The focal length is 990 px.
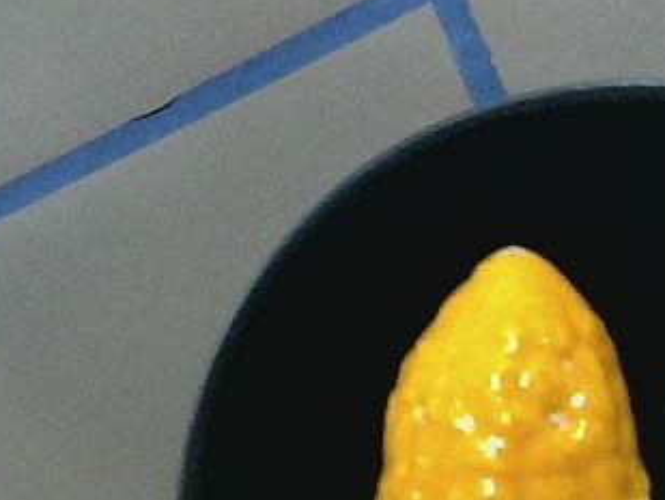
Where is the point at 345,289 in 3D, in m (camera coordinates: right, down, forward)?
(0.003, 0.009, 0.234)

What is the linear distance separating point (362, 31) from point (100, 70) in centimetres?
8.9

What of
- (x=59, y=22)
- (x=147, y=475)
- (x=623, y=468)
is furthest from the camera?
(x=59, y=22)

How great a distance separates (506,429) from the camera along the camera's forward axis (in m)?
0.154

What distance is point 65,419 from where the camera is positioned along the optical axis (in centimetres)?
32.4

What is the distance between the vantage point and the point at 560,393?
15.6 cm

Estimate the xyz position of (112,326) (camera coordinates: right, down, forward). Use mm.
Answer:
(-69, 24, 320)

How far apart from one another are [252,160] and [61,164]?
67 millimetres

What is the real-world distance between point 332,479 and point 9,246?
14.5cm

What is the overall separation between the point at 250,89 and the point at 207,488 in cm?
13.6

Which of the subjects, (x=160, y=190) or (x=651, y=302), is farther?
(x=160, y=190)

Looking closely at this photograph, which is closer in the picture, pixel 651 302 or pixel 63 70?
pixel 651 302

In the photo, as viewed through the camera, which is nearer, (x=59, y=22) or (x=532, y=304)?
(x=532, y=304)

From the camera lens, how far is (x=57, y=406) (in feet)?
1.068

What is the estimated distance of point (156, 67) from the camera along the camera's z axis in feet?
1.048

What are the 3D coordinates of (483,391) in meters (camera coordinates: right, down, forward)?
(0.024, 0.022, 0.156)

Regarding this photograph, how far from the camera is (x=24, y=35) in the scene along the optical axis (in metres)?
0.338

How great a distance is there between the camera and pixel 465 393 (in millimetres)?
158

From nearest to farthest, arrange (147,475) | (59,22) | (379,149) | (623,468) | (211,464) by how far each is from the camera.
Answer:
(623,468) < (211,464) < (379,149) < (147,475) < (59,22)

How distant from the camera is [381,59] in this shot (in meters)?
0.292

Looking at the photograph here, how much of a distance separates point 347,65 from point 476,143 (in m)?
0.103

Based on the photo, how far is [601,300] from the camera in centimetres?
26.0
